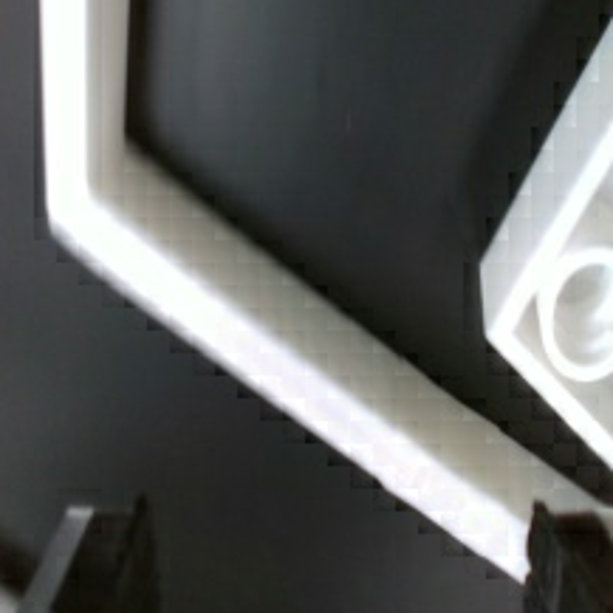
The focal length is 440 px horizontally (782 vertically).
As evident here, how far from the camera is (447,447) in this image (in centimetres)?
21.0

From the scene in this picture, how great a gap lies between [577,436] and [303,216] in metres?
0.146

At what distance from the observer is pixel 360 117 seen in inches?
7.54

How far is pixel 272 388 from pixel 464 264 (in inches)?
3.70

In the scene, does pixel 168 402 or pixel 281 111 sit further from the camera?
pixel 168 402

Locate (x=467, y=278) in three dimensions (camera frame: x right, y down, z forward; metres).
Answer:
(0.073, -0.007, 0.203)

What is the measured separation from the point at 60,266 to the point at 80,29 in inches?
4.30

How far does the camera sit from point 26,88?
225 mm

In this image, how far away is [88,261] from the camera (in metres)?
0.250

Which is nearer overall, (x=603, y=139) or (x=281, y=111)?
(x=603, y=139)

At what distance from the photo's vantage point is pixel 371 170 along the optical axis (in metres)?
0.198

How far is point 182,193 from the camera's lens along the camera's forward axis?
0.223 m

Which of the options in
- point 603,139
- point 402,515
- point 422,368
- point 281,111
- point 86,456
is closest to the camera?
point 603,139

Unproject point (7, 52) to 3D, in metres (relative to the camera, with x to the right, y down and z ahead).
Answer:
(-0.147, -0.070, 0.220)

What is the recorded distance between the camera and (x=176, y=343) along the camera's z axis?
255 millimetres

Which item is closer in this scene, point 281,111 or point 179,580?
point 281,111

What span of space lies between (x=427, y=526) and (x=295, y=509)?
80 mm

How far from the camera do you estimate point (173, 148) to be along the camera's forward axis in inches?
8.53

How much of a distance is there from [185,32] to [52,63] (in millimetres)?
53

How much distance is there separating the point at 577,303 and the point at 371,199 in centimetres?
8.8

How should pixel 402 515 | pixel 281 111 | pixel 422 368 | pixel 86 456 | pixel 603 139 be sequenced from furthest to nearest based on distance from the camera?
pixel 86 456 → pixel 402 515 → pixel 422 368 → pixel 281 111 → pixel 603 139

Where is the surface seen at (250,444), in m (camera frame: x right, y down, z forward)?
(-0.034, 0.047, 0.269)

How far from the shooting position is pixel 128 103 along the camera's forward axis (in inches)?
8.39
